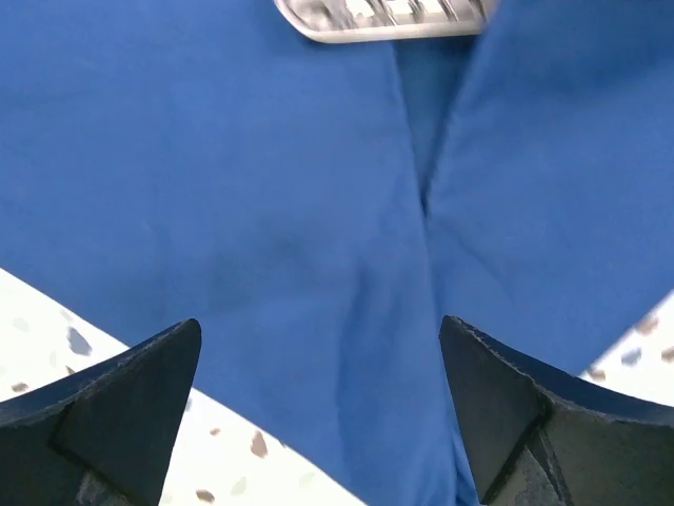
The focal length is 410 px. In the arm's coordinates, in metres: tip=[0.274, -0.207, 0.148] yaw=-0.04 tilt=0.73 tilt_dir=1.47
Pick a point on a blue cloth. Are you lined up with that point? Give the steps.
Blue cloth: pixel (225, 171)
Spot straight below the gripper: (318, 270)
Error right in the image ≈ -0.060 m
Error up in the image ≈ 0.067 m
Image right, in the arm's axes = (cos(yaw), sin(yaw)) = (cos(-0.04), sin(-0.04)) = (0.999, -0.040)
Image up, in the arm's axes = (-sin(yaw), cos(yaw)) = (0.040, 0.999)
Move = error right · image right + error up · image up = -0.060 · (0.999, -0.040) + 0.067 · (0.040, 0.999) = (-0.057, 0.069) m
Goal = tip + move = (0.274, -0.207) + (-0.057, 0.069) = (0.217, -0.138) m
Length of the move = √((-0.057)² + 0.069²) = 0.089 m
Lined up (within 0.02 m)? 0.089 ≥ 0.02, so no
